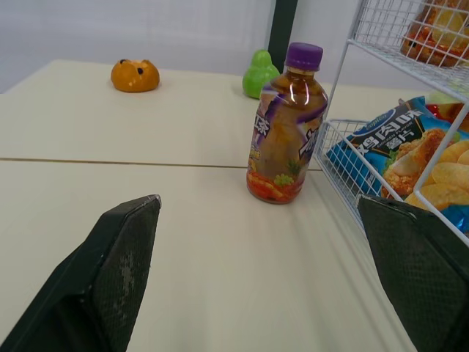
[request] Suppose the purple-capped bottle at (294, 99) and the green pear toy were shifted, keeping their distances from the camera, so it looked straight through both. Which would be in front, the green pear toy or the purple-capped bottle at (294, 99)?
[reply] the purple-capped bottle
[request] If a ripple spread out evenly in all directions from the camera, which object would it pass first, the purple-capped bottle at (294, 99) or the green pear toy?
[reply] the purple-capped bottle
